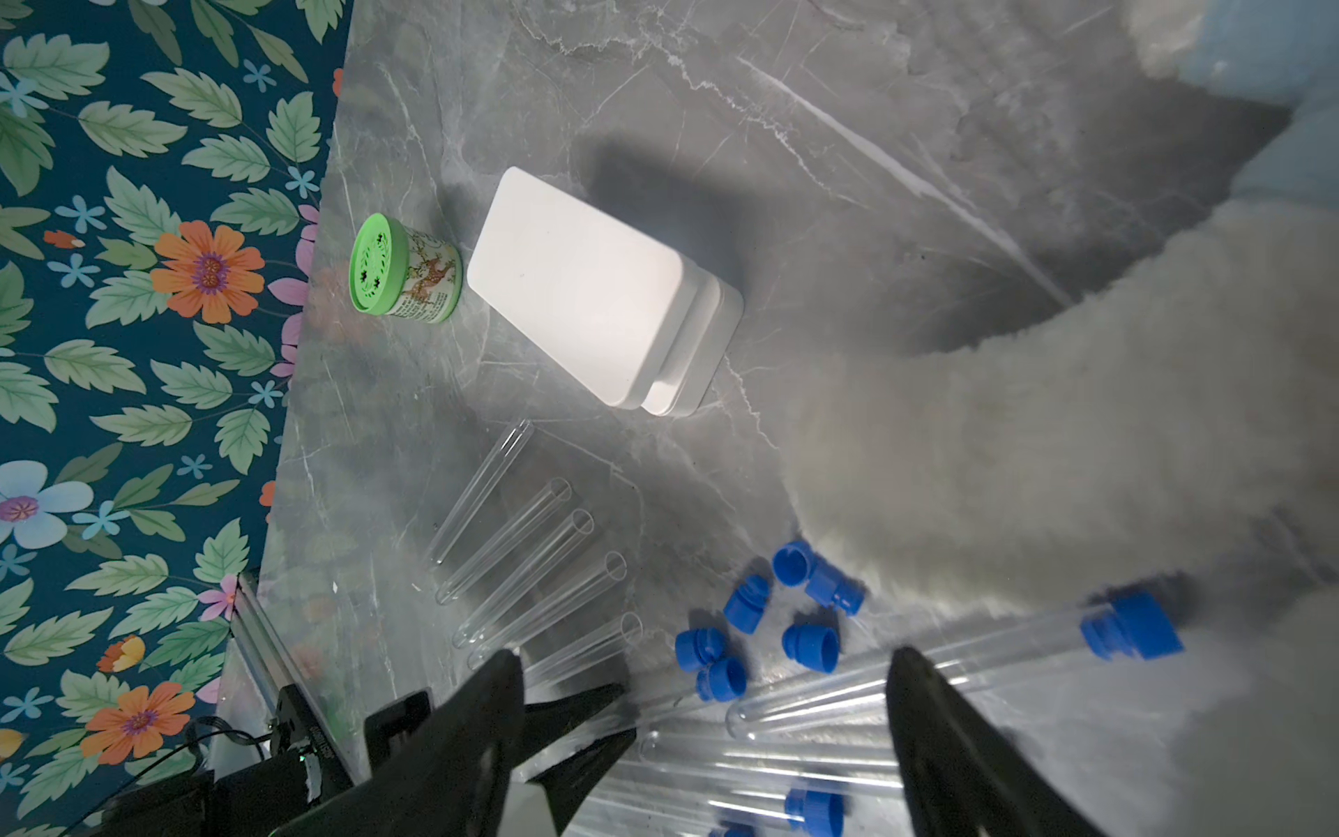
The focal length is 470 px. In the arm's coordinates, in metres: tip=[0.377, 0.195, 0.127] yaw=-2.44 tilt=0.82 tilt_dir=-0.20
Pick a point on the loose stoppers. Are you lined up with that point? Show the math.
Loose stoppers: pixel (810, 646)
Where the gripper would land if it went straight down: (844, 586)
Gap right in the image ≈ -0.012 m
Gap up in the image ≈ -0.022 m
Image right, in the arm's axes = (cos(yaw), sin(yaw)) = (cos(-2.44), sin(-2.44)) = (-0.764, -0.645)
Image up, in the arm's axes = (-sin(yaw), cos(yaw)) = (0.645, -0.764)
Move = gap right * image right + gap up * image up = -0.012 * (-0.764, -0.645) + (-0.022) * (0.645, -0.764) = (-0.005, 0.025) m
Goal = tip + move = (0.377, 0.195) + (-0.005, 0.025) = (0.372, 0.220) m
Distance to move = sqrt((-0.005)^2 + 0.025^2) = 0.025 m
Lined up (within 0.02 m)? 0.025 >= 0.02, so no
